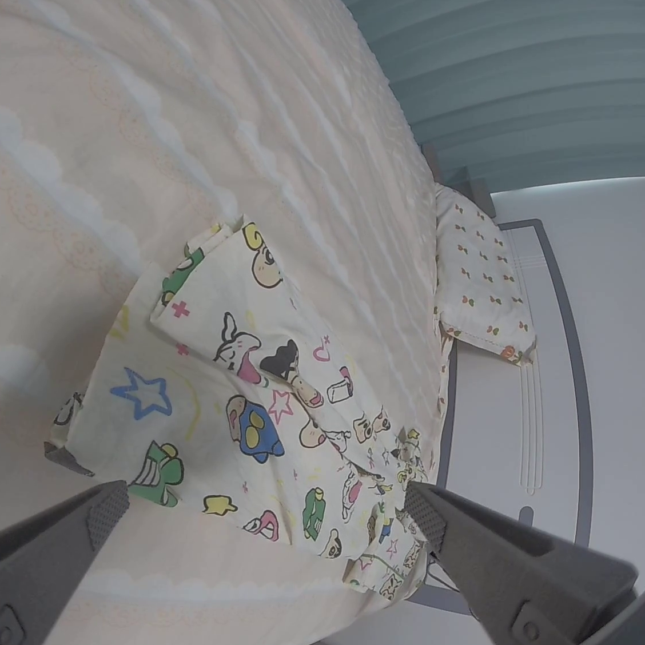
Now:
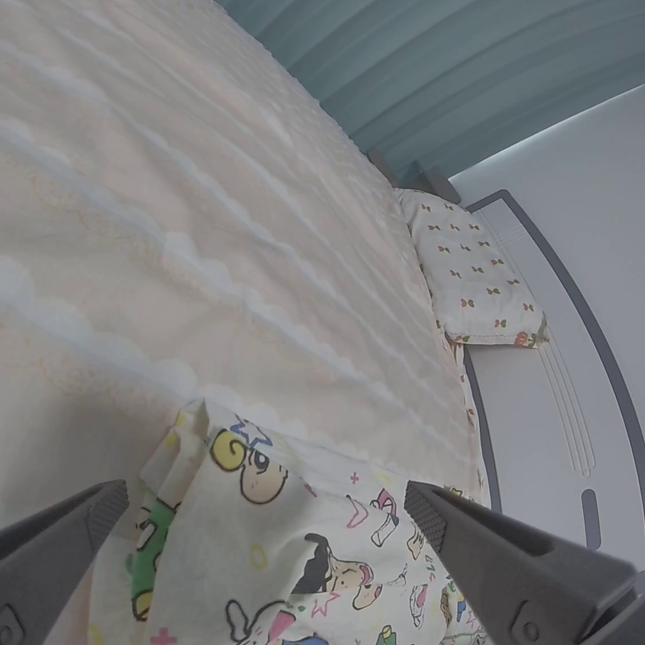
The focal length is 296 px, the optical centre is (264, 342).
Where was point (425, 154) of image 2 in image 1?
[477, 163]
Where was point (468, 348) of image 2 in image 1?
[456, 344]
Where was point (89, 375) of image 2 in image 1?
[176, 171]
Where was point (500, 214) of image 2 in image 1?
[527, 240]
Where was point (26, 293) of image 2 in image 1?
[153, 111]
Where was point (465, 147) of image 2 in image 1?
[516, 169]
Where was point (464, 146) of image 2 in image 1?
[515, 168]
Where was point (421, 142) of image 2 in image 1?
[476, 151]
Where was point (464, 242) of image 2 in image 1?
[483, 251]
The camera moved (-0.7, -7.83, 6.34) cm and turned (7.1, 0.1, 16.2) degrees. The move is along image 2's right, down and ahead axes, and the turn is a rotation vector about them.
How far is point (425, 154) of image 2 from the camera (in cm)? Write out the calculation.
Match in image 1: (477, 163)
Lens distortion: too large to triangulate
Depth ≈ 125.1 cm
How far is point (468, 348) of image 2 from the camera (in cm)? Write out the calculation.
Match in image 1: (456, 344)
Lens distortion: too large to triangulate
Depth ≈ 87.8 cm
